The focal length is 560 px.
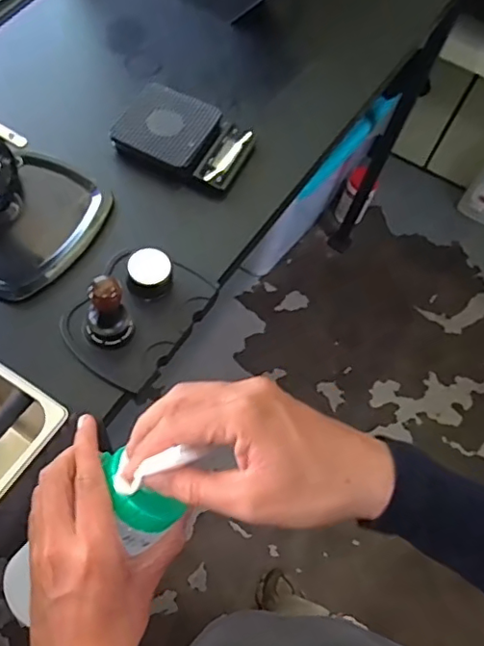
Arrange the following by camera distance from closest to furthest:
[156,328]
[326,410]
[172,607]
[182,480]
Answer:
[182,480] → [156,328] → [172,607] → [326,410]

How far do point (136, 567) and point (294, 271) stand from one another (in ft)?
5.502

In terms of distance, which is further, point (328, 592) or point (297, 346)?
point (297, 346)

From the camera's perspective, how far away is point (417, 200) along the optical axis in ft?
7.090

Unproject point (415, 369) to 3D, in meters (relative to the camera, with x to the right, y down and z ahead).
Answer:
(0.533, 0.158, 1.862)

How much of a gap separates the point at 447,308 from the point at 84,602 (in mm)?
1879

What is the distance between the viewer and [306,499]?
0.985ft

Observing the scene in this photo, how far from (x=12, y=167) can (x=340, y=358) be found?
1.262 metres

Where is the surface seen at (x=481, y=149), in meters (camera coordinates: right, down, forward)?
(0.766, -0.545, 2.082)

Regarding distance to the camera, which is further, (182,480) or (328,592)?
(328,592)

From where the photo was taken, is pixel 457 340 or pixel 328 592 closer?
pixel 328 592

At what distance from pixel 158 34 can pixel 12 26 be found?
0.288 meters

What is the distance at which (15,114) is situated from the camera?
0.985 m

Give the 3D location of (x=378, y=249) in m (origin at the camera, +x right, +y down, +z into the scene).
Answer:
(0.454, -0.233, 2.073)

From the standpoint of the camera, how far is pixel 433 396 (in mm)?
1828

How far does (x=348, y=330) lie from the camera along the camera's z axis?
6.281ft

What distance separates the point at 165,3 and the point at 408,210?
1.238m

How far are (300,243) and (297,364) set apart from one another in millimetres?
433

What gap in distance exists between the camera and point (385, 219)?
212.2 cm

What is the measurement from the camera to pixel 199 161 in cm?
89.4

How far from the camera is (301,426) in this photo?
0.309 meters

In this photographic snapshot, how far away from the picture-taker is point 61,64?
1.044 meters

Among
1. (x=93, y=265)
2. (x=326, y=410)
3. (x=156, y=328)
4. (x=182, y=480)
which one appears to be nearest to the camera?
(x=182, y=480)
